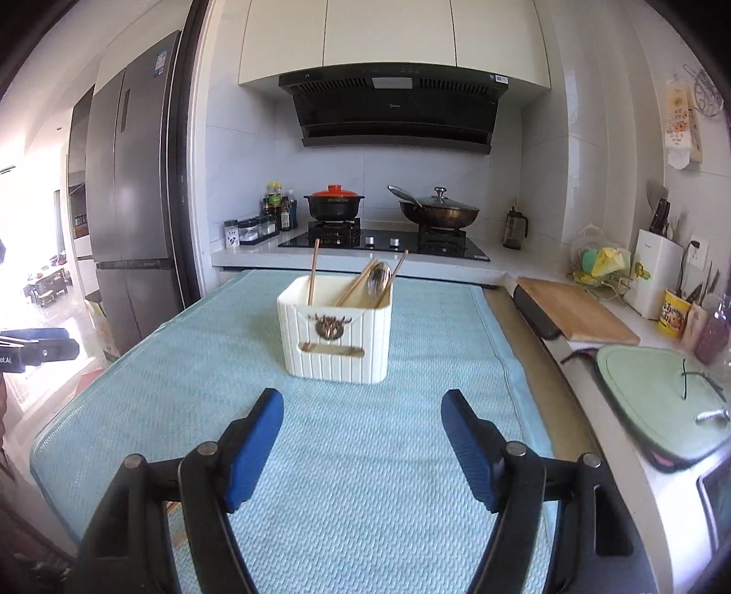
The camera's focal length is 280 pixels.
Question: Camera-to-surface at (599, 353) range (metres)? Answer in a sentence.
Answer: The depth is 0.327 meters.

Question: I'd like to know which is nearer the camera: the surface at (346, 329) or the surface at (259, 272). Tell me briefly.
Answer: the surface at (346, 329)

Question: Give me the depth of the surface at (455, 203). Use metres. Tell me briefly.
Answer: Roughly 0.944 meters.

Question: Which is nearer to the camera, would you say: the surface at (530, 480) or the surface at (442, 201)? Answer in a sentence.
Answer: That's the surface at (530, 480).

